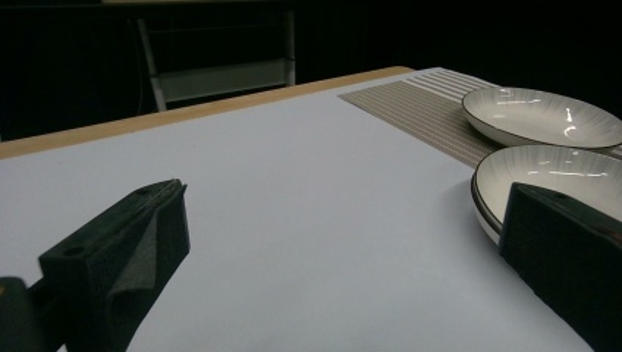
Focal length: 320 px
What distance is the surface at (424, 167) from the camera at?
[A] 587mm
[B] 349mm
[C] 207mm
B

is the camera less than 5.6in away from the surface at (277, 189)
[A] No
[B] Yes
A

